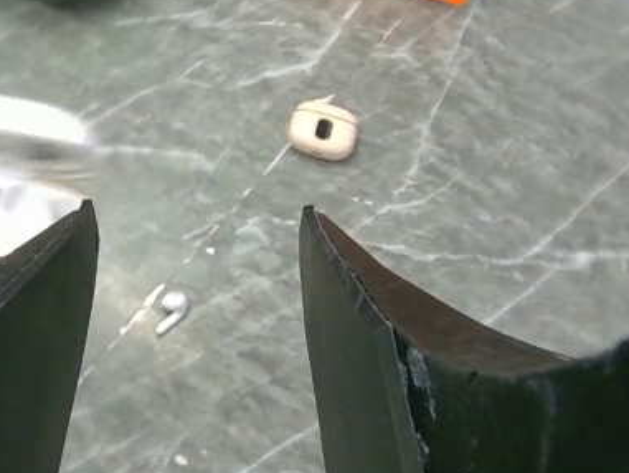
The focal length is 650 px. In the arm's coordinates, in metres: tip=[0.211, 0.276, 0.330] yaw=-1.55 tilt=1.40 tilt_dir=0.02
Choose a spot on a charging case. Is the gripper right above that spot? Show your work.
Charging case: pixel (14, 156)
Spot straight below the gripper: (214, 419)
Error right in the image ≈ -0.052 m
Error up in the image ≈ 0.029 m
Image right, in the arm's axes = (cos(yaw), sin(yaw)) = (cos(-1.55), sin(-1.55)) = (0.021, -1.000)
Image up, in the arm's axes = (-sin(yaw), cos(yaw)) = (1.000, 0.021)
Move = error right × image right + error up × image up = -0.052 × (0.021, -1.000) + 0.029 × (1.000, 0.021) = (0.028, 0.053) m
Goal = tip + move = (0.211, 0.276) + (0.028, 0.053) = (0.239, 0.329) m
Length of the move = √(0.028² + 0.053²) = 0.060 m
Lined up (within 0.02 m)? 0.060 ≥ 0.02, so no
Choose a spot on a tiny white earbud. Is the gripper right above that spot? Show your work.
Tiny white earbud: pixel (175, 301)
Spot straight below the gripper: (214, 419)
Error right in the image ≈ -0.027 m
Error up in the image ≈ 0.077 m
Image right, in the arm's axes = (cos(yaw), sin(yaw)) = (cos(-1.55), sin(-1.55)) = (0.021, -1.000)
Image up, in the arm's axes = (-sin(yaw), cos(yaw)) = (1.000, 0.021)
Move = error right × image right + error up × image up = -0.027 × (0.021, -1.000) + 0.077 × (1.000, 0.021) = (0.076, 0.029) m
Goal = tip + move = (0.211, 0.276) + (0.076, 0.029) = (0.287, 0.305) m
Length of the move = √(0.076² + 0.029²) = 0.081 m
Lined up (within 0.02 m)? 0.081 ≥ 0.02, so no
